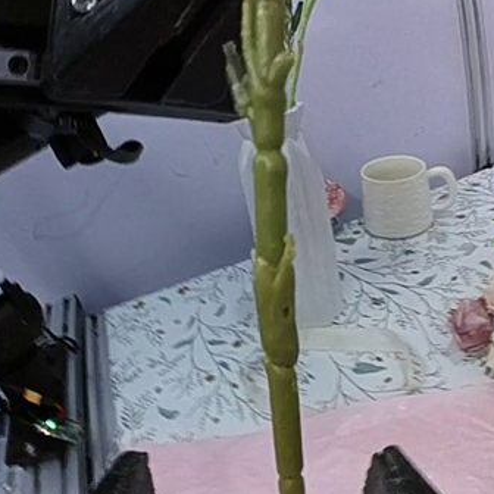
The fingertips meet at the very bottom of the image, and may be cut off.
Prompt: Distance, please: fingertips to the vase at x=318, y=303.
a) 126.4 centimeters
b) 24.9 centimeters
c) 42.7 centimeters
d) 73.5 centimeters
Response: c

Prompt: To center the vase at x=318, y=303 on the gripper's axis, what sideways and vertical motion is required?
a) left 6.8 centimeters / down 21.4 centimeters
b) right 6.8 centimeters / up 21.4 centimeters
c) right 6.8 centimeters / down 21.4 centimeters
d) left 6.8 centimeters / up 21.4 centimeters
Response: c

